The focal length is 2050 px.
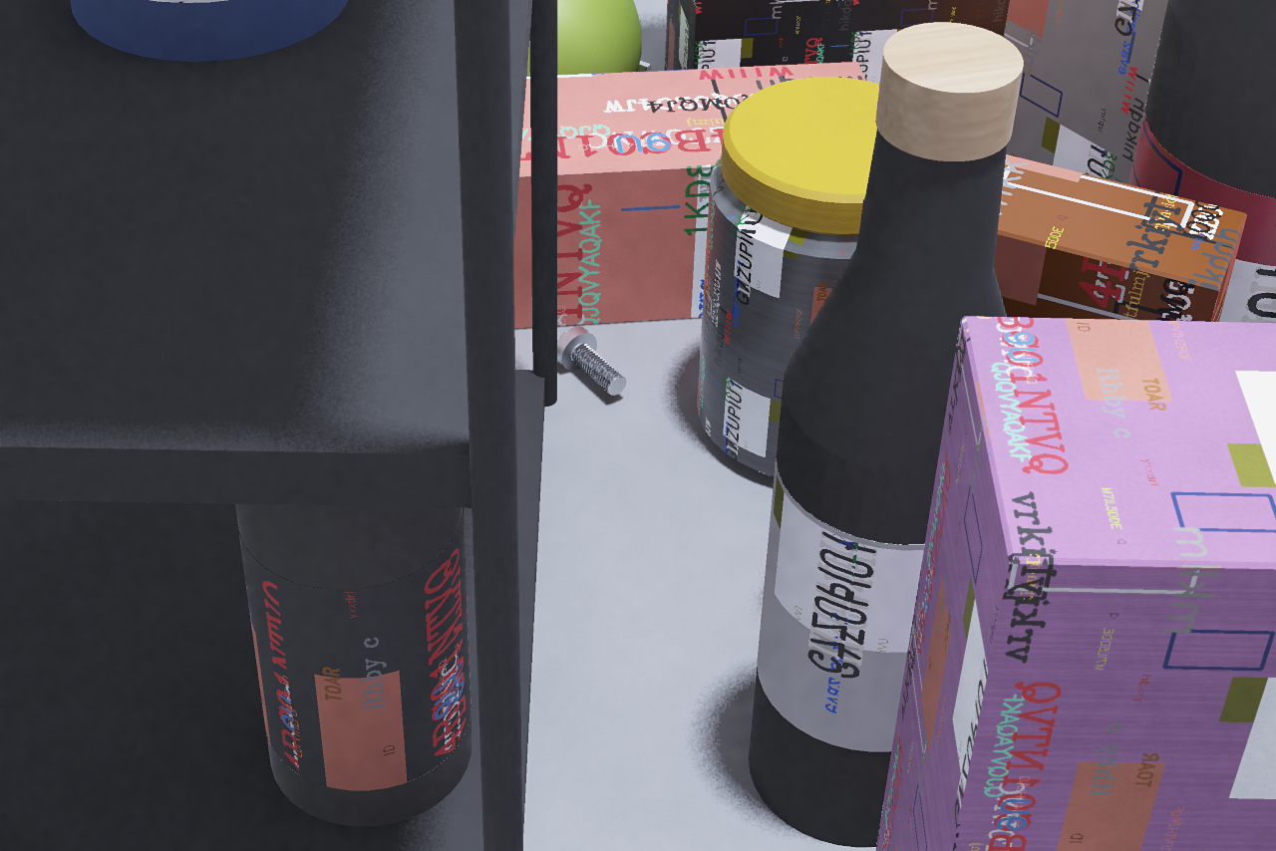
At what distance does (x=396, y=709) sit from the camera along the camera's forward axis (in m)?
0.524

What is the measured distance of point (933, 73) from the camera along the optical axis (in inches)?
17.10

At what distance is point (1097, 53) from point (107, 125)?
358 mm

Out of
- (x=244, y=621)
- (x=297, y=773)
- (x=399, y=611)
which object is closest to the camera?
(x=399, y=611)

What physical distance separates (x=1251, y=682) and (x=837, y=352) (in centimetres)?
14.4

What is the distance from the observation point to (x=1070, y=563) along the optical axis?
346mm

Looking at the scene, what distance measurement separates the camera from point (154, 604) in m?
0.612

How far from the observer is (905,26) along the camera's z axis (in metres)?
0.803

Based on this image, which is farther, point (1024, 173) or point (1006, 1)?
point (1006, 1)

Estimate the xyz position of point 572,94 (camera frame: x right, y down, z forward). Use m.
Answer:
(-0.024, -0.120, 0.740)

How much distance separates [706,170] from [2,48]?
292mm

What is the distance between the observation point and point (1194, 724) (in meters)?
0.371

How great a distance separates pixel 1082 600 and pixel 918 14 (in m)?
0.490

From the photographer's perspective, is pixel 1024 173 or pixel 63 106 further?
pixel 1024 173

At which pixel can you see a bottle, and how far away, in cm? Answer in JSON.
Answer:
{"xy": [876, 431], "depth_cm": 47.5}

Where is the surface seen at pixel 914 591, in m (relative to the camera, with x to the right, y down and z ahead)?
(0.068, 0.041, 0.502)

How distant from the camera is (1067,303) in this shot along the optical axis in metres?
0.515

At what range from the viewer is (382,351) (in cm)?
38.8
